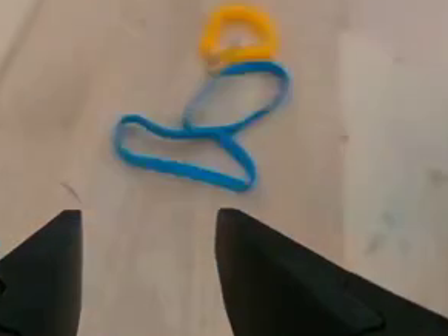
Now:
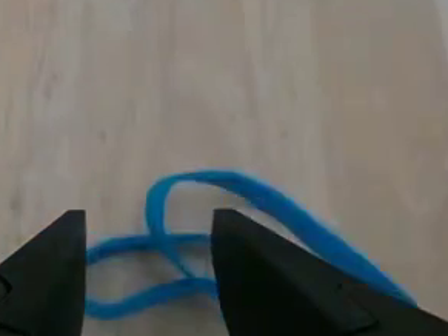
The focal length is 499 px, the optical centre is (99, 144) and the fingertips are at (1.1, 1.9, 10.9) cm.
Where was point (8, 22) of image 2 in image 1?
[29, 217]
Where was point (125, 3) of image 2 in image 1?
[111, 211]
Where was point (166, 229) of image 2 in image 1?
out of view
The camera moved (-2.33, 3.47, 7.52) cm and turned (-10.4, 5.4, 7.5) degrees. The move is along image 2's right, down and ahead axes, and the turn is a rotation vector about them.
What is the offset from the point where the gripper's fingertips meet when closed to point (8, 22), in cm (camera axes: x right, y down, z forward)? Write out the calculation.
In image 1: (29, 217)
Lens distortion: small
Without the rotation = (29, 217) rotated by (10.4, -5.4, -7.5) degrees = (-14, 138)
Shift in y = 138 - 22 = 116 px
Pixels from centre = 138 - 144 = -6 px
Depth = (focal length × move down - pixels from centre × move ahead) / shift = (499 × 3.47 - (-6) × 7.52) / 116 = (1731.53 - (-45.12)) / 116 = 1776.65 / 116 = 15.3 cm
Right of the camera = (x - centre x) × depth / focal length = (8 - 99) × 15.3 / 499 = -2.8 cm
Down from the camera = (y - centre y) × depth / focal length = (22 - 144) × 15.3 / 499 = -3.7 cm
Offset = (right, down, depth) - fingertips = (-2.8, -3.7, 15.3) - (1.1, 1.9, 10.9) = (-3.9, -5.6, 4.4) cm
If I closed now, would that point be between the fingertips? no
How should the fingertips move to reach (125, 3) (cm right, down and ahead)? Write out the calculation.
In image 1: (111, 211)
Lens distortion: small
Without the rotation = (111, 211) rotated by (10.4, -5.4, -7.5) degrees = (67, 121)
Shift in y = 121 - 3 = 118 px
Pixels from centre = 121 - 144 = -23 px
Depth = (focal length × move down - pixels from centre × move ahead) / shift = (499 × 3.47 - (-23) × 7.52) / 118 = (1731.53 - (-172.96)) / 118 = 1904.49 / 118 = 16.1 cm
Right of the camera = (x - centre x) × depth / focal length = (125 - 99) × 16.1 / 499 = 0.8 cm
Down from the camera = (y - centre y) × depth / focal length = (3 - 144) × 16.1 / 499 = -4.5 cm
Offset = (right, down, depth) - fingertips = (0.8, -4.5, 16.1) - (1.1, 1.9, 10.9) = (-0.3, -6.4, 5.2) cm
If I closed now, would that point be between the fingertips? no
